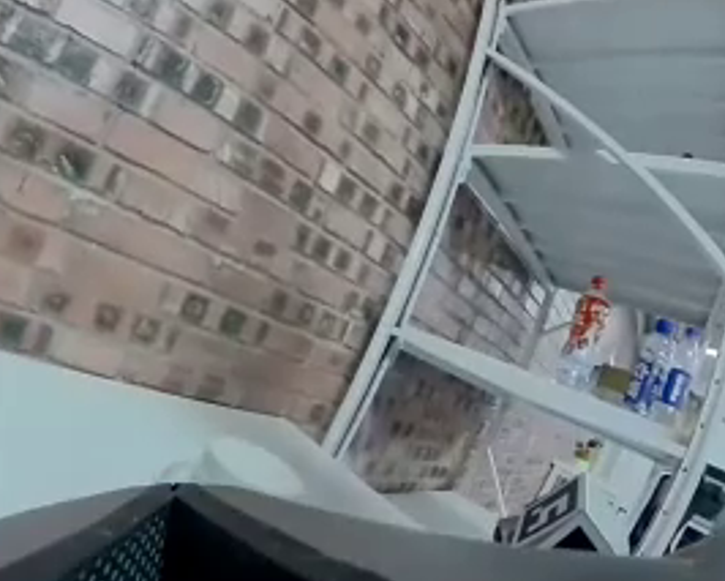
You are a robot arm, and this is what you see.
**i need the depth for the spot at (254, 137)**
605 millimetres

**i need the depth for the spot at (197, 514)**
87 millimetres

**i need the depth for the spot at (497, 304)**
1432 millimetres

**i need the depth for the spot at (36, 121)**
358 millimetres

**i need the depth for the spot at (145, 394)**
539 millimetres

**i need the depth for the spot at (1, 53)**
303 millimetres

